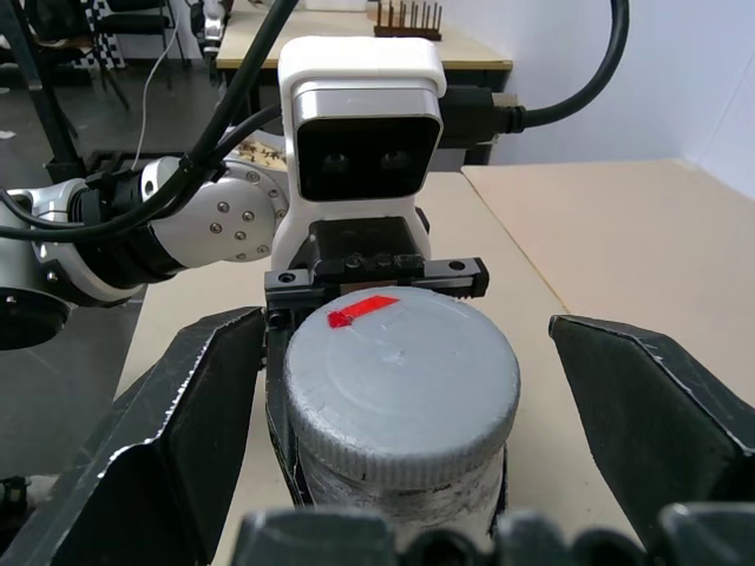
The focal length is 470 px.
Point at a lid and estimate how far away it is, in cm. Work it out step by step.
Location: (402, 386)
Opposite edges: (287, 387), (519, 387)
Size in the image = 519 − 287 = 232 px
Real size ≈ 4.3 cm
Depth = focal length × real size / size in the image = 470 × 4.3 / 232 = 8.7 cm
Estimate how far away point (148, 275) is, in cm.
25.6
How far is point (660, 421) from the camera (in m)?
0.07
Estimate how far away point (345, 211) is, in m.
0.16
